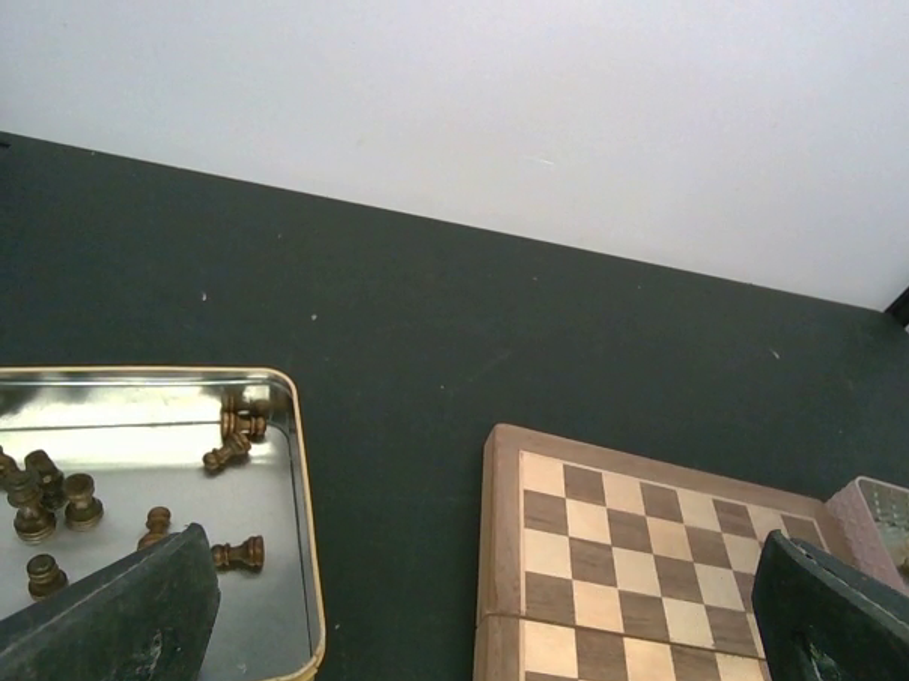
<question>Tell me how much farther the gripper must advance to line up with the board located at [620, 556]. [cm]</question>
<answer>22.0 centimeters</answer>
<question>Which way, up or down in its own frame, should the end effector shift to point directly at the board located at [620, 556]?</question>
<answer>down</answer>
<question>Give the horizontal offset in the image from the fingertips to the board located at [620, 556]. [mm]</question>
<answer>85 millimeters to the right</answer>
